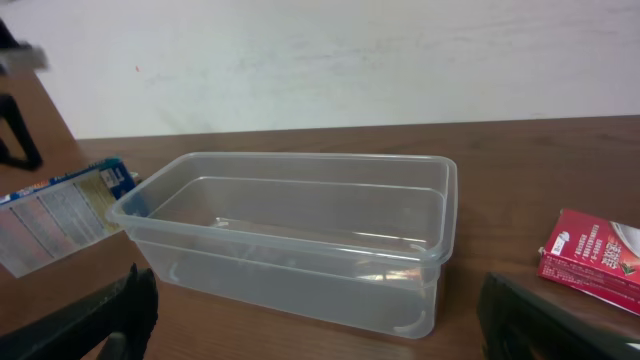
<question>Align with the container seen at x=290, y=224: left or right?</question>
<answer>left</answer>
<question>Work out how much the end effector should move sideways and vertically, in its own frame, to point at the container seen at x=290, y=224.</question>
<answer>left by 0.034m, down by 0.144m</answer>
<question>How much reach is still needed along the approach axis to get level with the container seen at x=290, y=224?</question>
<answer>0.265m</answer>
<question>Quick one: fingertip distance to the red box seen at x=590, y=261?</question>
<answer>0.260m</answer>
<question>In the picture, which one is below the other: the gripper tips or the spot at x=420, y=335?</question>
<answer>the spot at x=420, y=335</answer>
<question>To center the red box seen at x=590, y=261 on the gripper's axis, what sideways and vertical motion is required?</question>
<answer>right by 0.208m, down by 0.089m</answer>
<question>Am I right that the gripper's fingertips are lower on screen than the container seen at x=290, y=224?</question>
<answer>yes</answer>
